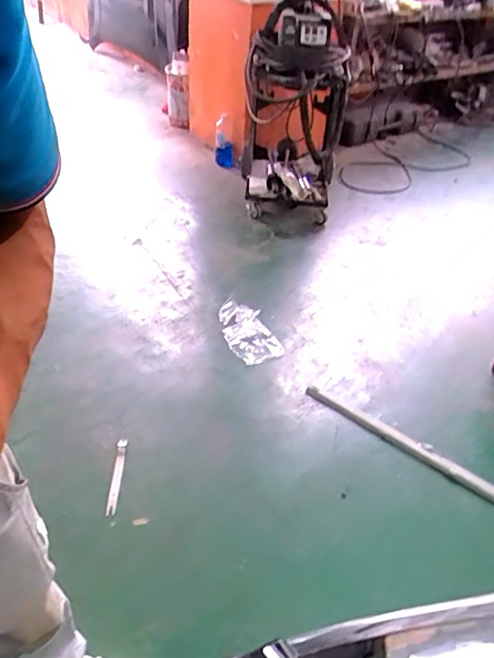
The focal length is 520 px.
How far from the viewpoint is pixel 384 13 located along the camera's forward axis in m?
2.458

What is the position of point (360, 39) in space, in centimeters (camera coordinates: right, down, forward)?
(54.9, -139.5, 248.6)

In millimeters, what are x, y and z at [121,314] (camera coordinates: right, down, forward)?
(-465, -53, 1909)

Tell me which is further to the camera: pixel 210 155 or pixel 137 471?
pixel 210 155

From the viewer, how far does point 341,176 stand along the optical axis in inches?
101.96

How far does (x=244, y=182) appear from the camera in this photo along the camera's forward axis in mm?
2512

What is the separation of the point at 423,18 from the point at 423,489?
2.089 meters

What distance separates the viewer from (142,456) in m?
1.456

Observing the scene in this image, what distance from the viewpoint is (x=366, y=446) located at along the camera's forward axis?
1.529 metres

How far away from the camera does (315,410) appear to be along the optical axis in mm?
1602

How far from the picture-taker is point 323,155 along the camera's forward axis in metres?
2.362

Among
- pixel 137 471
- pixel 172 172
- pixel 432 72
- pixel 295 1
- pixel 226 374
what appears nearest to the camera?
pixel 137 471

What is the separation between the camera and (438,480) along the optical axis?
4.692 feet

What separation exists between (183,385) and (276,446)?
35.4 centimetres

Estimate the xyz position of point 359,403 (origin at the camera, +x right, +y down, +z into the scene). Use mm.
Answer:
(358, 236, 1640)

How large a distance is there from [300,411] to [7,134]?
1399mm

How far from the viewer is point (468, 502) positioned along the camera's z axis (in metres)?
1.386

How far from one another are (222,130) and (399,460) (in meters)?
1.855

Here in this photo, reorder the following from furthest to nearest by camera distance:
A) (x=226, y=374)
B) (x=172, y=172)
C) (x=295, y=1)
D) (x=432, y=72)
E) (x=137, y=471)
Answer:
1. (x=172, y=172)
2. (x=432, y=72)
3. (x=295, y=1)
4. (x=226, y=374)
5. (x=137, y=471)

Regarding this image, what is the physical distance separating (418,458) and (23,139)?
1405mm

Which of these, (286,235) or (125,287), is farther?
(286,235)

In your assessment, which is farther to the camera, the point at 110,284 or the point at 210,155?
the point at 210,155

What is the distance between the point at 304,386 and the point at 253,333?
286 mm
